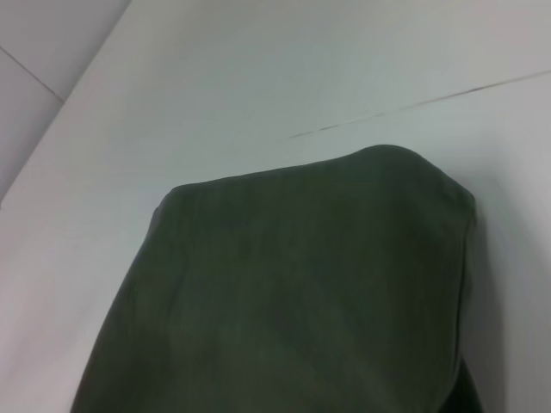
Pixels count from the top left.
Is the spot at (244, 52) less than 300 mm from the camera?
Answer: No
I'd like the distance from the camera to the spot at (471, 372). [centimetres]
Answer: I'd estimate 24.0 cm.
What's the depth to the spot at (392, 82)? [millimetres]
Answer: Estimated at 403 mm.
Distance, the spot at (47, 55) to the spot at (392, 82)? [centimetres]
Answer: roughly 72.5 cm
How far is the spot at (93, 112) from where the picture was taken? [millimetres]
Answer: It's roughly 781 mm from the lens.
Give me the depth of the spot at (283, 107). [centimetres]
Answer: Roughly 47.3 cm.
